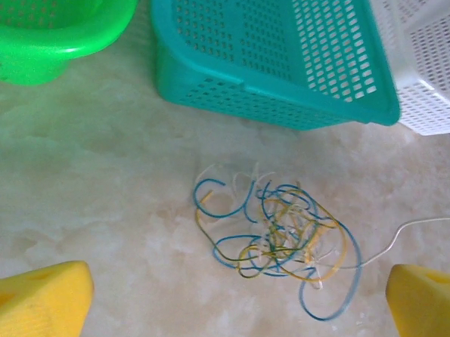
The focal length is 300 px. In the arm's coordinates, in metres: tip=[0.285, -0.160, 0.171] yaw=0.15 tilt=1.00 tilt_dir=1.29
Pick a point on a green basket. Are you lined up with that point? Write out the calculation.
Green basket: at (32, 15)
Where the gripper would land if lowered vertically: (121, 289)
Gap right in the image ~ -0.106 m
Gap up in the image ~ 0.204 m
Image right, in the arm's axes = (cos(yaw), sin(yaw)) = (cos(0.15), sin(0.15)) = (0.989, 0.149)
Image up, in the arm's axes = (-sin(yaw), cos(yaw)) = (-0.149, 0.989)
Move = gap right * image right + gap up * image up = -0.106 * (0.989, 0.149) + 0.204 * (-0.149, 0.989) = (-0.135, 0.186) m
New position = tip + move = (0.285, -0.160) + (-0.135, 0.186) = (0.150, 0.026) m
Length of the move = sqrt((-0.135)**2 + 0.186**2) = 0.230 m
Lined up (within 0.02 m)? 0.230 >= 0.02, so no
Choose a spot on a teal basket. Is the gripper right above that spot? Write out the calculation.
Teal basket: at (290, 57)
Where the gripper would land if lowered vertically: (121, 289)
Gap right in the image ~ 0.169 m
Gap up in the image ~ 0.298 m
Image right, in the arm's axes = (cos(yaw), sin(yaw)) = (cos(0.15), sin(0.15)) = (0.989, 0.149)
Image up, in the arm's axes = (-sin(yaw), cos(yaw)) = (-0.149, 0.989)
Move = gap right * image right + gap up * image up = 0.169 * (0.989, 0.149) + 0.298 * (-0.149, 0.989) = (0.123, 0.320) m
New position = tip + move = (0.285, -0.160) + (0.123, 0.320) = (0.408, 0.160) m
Length of the move = sqrt(0.123**2 + 0.320**2) = 0.343 m
Lined up (within 0.02 m)? 0.343 >= 0.02, so no
